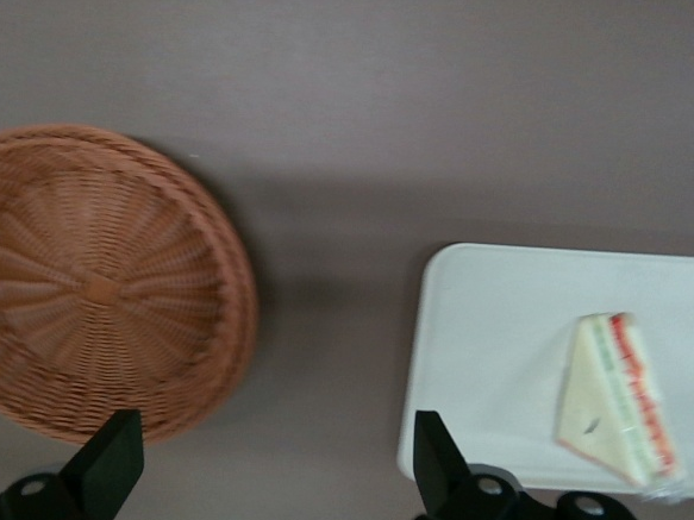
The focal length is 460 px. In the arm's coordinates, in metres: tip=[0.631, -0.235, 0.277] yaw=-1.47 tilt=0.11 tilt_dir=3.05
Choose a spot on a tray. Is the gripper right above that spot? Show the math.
Tray: pixel (492, 332)
Spot straight below the gripper: (307, 243)
Offset right in the picture ≈ 0.180 m
Offset up in the picture ≈ -0.092 m
Picture right, in the arm's axes = (cos(yaw), sin(yaw)) = (cos(-1.47), sin(-1.47)) = (0.101, -0.995)
Picture up, in the arm's axes = (-sin(yaw), cos(yaw)) = (0.995, 0.101)
Move = offset right × picture right + offset up × picture up = 0.180 × (0.101, -0.995) + (-0.092) × (0.995, 0.101) = (-0.073, -0.188) m
Goal = tip + move = (0.631, -0.235) + (-0.073, -0.188) = (0.558, -0.423) m
Length of the move = √((-0.073)² + (-0.188)²) = 0.202 m
Lined up (within 0.02 m)? 0.202 ≥ 0.02, so no
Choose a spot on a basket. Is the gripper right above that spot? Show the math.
Basket: pixel (87, 280)
Spot straight below the gripper: (307, 243)
Offset right in the picture ≈ -0.204 m
Offset up in the picture ≈ -0.031 m
Picture right, in the arm's axes = (cos(yaw), sin(yaw)) = (cos(-1.47), sin(-1.47)) = (0.101, -0.995)
Picture up, in the arm's axes = (-sin(yaw), cos(yaw)) = (0.995, 0.101)
Move = offset right × picture right + offset up × picture up = -0.204 × (0.101, -0.995) + (-0.031) × (0.995, 0.101) = (-0.051, 0.200) m
Goal = tip + move = (0.631, -0.235) + (-0.051, 0.200) = (0.580, -0.035) m
Length of the move = √((-0.051)² + 0.200²) = 0.206 m
Lined up (within 0.02 m)? 0.206 ≥ 0.02, so no
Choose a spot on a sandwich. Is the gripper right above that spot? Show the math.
Sandwich: pixel (618, 392)
Spot straight below the gripper: (307, 243)
Offset right in the picture ≈ 0.276 m
Offset up in the picture ≈ -0.125 m
Picture right, in the arm's axes = (cos(yaw), sin(yaw)) = (cos(-1.47), sin(-1.47)) = (0.101, -0.995)
Picture up, in the arm's axes = (-sin(yaw), cos(yaw)) = (0.995, 0.101)
Move = offset right × picture right + offset up × picture up = 0.276 × (0.101, -0.995) + (-0.125) × (0.995, 0.101) = (-0.096, -0.287) m
Goal = tip + move = (0.631, -0.235) + (-0.096, -0.287) = (0.535, -0.522) m
Length of the move = √((-0.096)² + (-0.287)²) = 0.303 m
Lined up (within 0.02 m)? 0.303 ≥ 0.02, so no
